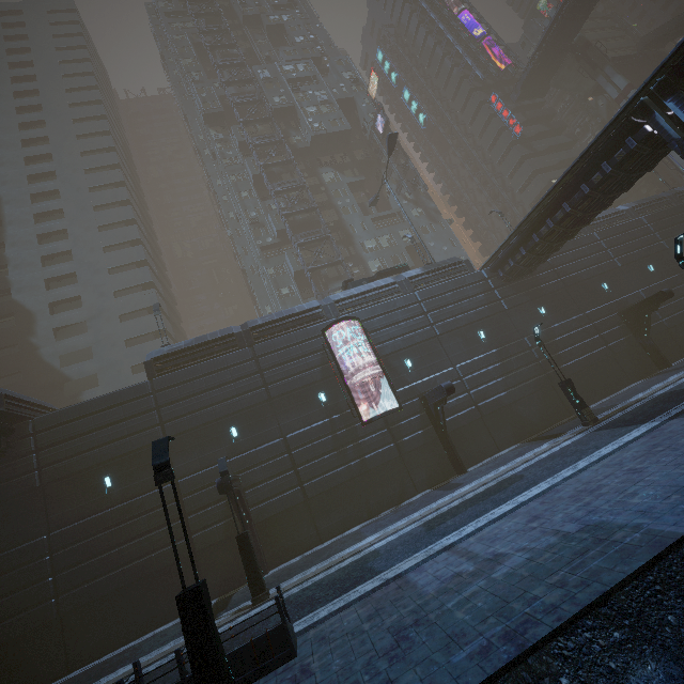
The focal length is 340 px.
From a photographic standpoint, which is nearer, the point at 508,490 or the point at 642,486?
the point at 642,486

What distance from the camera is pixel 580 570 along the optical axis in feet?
20.9

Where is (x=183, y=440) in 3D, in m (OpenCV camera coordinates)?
(-8.87, 5.52, 19.11)

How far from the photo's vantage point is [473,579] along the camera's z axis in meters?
7.71

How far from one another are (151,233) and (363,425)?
4496 cm

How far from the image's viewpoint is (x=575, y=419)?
20875mm

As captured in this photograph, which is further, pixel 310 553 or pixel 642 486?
pixel 310 553

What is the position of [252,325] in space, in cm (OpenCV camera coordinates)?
(-587, -109, 2250)

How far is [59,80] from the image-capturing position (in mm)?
46531

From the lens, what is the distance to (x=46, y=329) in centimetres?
3403

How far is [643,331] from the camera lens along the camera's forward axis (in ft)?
82.7

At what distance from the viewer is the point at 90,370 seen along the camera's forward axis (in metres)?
33.2

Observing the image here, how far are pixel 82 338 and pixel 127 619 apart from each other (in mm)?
27615

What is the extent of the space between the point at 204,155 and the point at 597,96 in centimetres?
6555

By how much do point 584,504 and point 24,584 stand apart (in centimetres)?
2312

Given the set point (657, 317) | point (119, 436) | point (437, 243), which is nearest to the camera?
point (119, 436)

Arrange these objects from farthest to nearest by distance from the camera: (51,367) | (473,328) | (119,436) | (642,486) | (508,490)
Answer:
(51,367) > (473,328) > (119,436) > (508,490) > (642,486)

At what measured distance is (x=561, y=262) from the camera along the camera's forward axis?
1086 inches

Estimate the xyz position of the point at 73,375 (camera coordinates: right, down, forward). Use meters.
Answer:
(-25.84, 3.24, 32.88)

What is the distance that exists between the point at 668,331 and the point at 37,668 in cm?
4321

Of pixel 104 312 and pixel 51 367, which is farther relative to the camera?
pixel 104 312

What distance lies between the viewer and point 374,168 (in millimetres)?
50344

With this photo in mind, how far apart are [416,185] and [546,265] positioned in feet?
78.8
